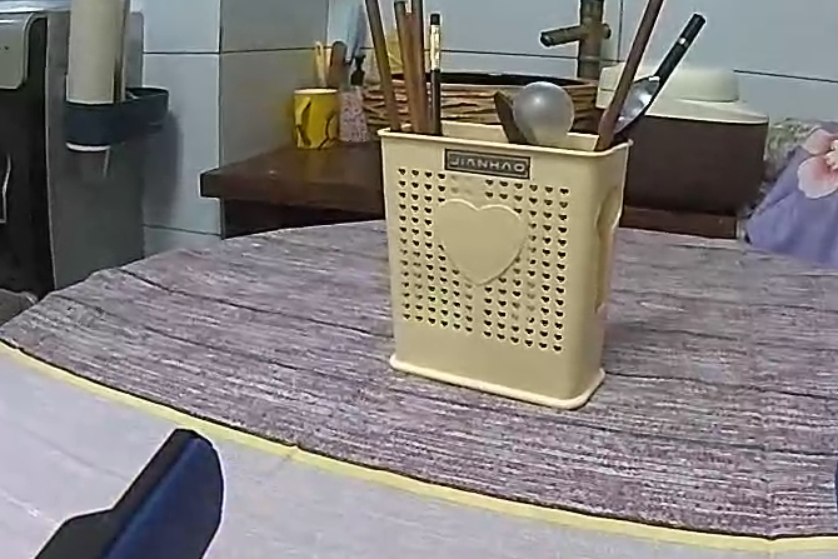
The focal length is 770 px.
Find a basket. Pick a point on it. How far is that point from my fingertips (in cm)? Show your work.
Where the fingertips would meet: at (535, 426), depth ≈ 12.9 cm
Basket: at (502, 239), depth ≈ 44.2 cm
Forward = object depth - fingertip depth = 44.2 - 12.9 = 31.3 cm
Right of the fingertips ≈ -1.7 cm
Down from the fingertips ≈ -2.2 cm
Distance = sqrt(forward^2 + right^2 + down^2) = sqrt(31.3^2 + (-1.7)^2 + (-2.2)^2) = 31.4 cm
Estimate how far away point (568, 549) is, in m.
0.319
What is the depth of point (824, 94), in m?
1.390
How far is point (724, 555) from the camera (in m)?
0.313
